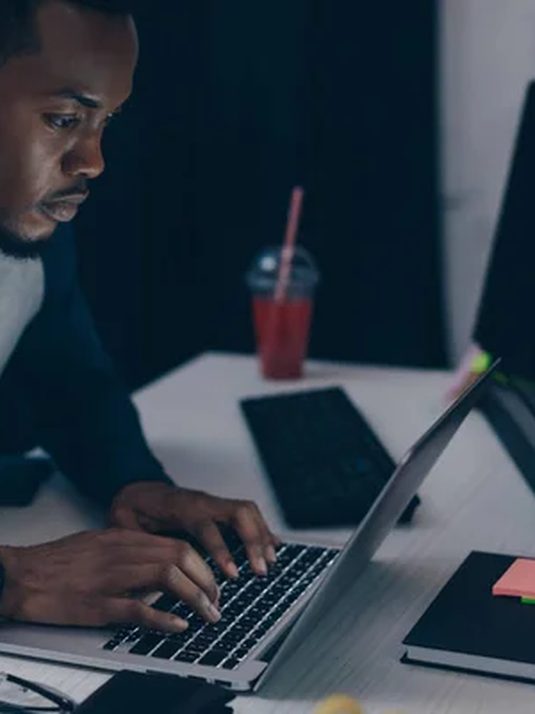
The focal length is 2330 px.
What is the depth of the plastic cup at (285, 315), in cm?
266.3
